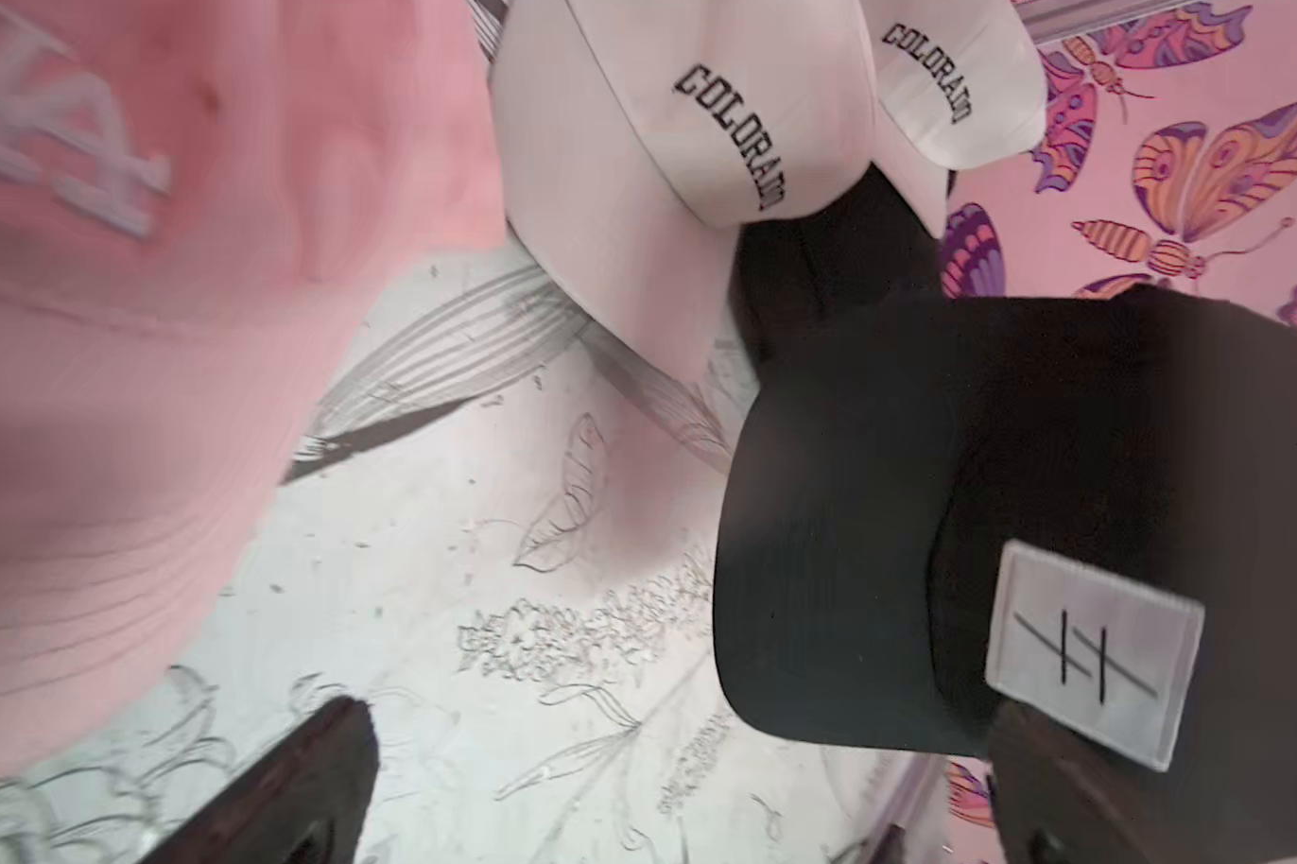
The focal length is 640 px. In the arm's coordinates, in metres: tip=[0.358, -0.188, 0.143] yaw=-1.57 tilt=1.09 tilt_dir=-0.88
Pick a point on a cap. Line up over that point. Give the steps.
Cap: pixel (151, 131)
Going straight down, the gripper lands at: (272, 619)
Gap right in the image ≈ -0.049 m
Gap up in the image ≈ 0.092 m
Image right, in the arm's axes = (cos(yaw), sin(yaw)) = (cos(-1.57), sin(-1.57)) = (0.001, -1.000)
Image up, in the arm's axes = (-sin(yaw), cos(yaw)) = (1.000, 0.001)
Move = gap right × image right + gap up × image up = -0.049 × (0.001, -1.000) + 0.092 × (1.000, 0.001) = (0.092, 0.049) m
New position = tip + move = (0.358, -0.188) + (0.092, 0.049) = (0.450, -0.139) m
Length of the move = √(0.092² + 0.049²) = 0.104 m
Lined up to begin with (within 0.02 m)? 0.104 ≥ 0.02, so no
